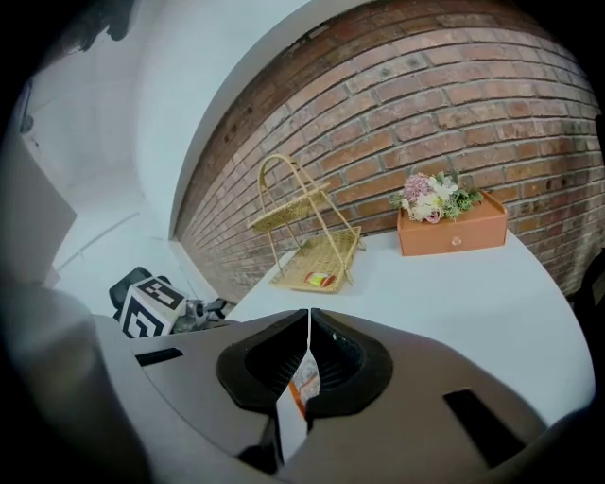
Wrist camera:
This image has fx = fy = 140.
Question: Which is closer to the camera if you compare pixel (343, 302) and pixel (253, 294)?
Answer: pixel (343, 302)

Question: Relative to the camera, is pixel (418, 220) farther off than pixel (333, 154)?
Answer: No.

Question: How far away does pixel (320, 198) sit from the point where this was shot in centimetres? Leave out the unit.
Answer: 34.5

Question: Does the camera see pixel (248, 304) at a greater distance than pixel (235, 267)?
Answer: No.

Question: Q: distance between pixel (248, 304) and pixel (343, 302) in centimetres? Leave out the unit.
Answer: 32.9

